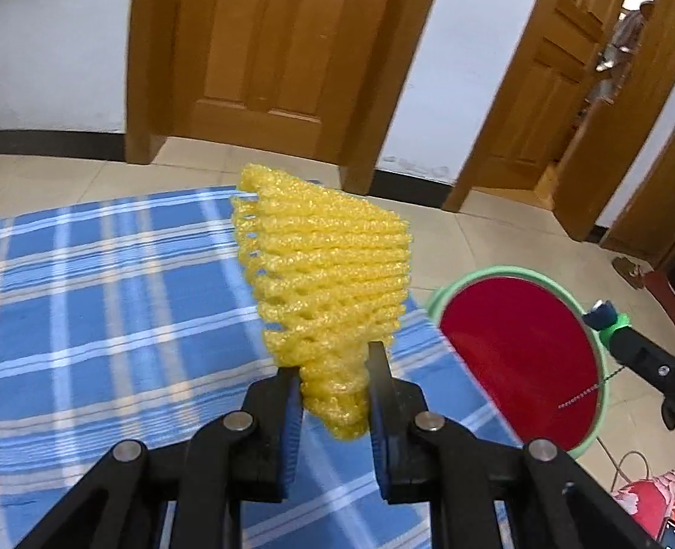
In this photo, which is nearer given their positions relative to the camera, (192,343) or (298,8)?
(192,343)

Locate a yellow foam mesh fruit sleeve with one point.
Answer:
(323, 274)

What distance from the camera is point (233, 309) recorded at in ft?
0.908

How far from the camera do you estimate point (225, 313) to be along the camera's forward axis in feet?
0.893

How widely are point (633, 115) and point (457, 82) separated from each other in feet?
3.552

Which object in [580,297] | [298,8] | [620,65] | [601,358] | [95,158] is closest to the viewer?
[601,358]

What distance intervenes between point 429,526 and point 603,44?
2.272 meters

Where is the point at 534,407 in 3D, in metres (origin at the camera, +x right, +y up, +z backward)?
(0.283, -0.195, -0.456)

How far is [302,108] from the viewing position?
140.6cm

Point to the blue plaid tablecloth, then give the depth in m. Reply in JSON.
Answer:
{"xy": [103, 316], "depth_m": 0.236}

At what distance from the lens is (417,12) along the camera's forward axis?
94.8cm

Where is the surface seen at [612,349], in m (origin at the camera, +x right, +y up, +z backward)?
(0.145, -0.042, -0.154)

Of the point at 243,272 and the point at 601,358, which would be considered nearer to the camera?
the point at 243,272

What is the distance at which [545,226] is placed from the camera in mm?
1766

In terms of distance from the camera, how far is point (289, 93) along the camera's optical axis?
1.355 metres

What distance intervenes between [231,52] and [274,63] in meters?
0.178

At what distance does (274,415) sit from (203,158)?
4.907ft

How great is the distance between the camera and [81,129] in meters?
1.119

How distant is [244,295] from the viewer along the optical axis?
28.9 centimetres
